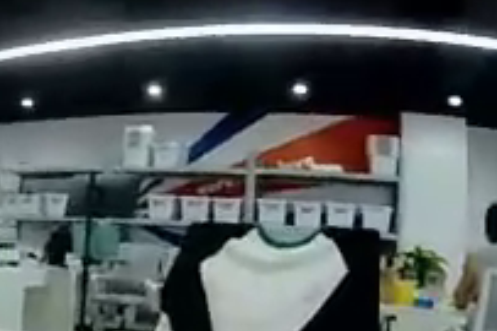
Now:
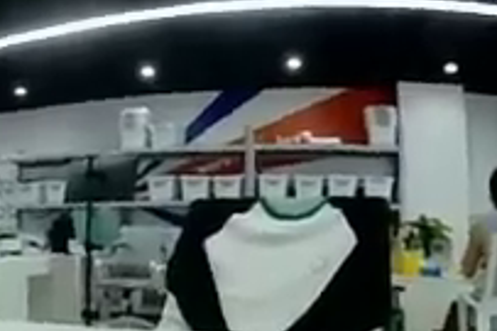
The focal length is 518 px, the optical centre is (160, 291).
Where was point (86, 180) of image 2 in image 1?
[87, 194]
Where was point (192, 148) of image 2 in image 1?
[194, 168]
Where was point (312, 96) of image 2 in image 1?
[316, 123]
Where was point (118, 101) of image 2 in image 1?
[124, 118]
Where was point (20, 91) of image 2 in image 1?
[27, 103]
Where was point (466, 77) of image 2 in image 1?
[469, 110]
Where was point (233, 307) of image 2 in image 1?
[224, 329]
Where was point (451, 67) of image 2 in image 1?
[455, 100]
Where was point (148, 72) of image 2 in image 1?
[154, 91]
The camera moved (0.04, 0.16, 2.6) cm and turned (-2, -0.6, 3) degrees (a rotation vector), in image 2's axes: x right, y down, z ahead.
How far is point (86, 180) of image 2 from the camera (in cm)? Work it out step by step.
Match in image 1: (87, 194)
Lens distortion: small
With the camera's turn undone = (87, 194) rotated by (2, 0.6, -3) degrees = (87, 179)
Disparity in x = 87 - 86 = 1 px, too small to triangulate
Depth: about 360.0 cm
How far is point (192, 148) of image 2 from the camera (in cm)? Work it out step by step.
Match in image 1: (194, 168)
Lens distortion: small
With the camera's turn undone = (194, 168) rotated by (2, 0.6, -3) degrees = (193, 147)
Disparity in x = 193 - 192 = 1 px, too small to triangulate
Depth: about 488.7 cm
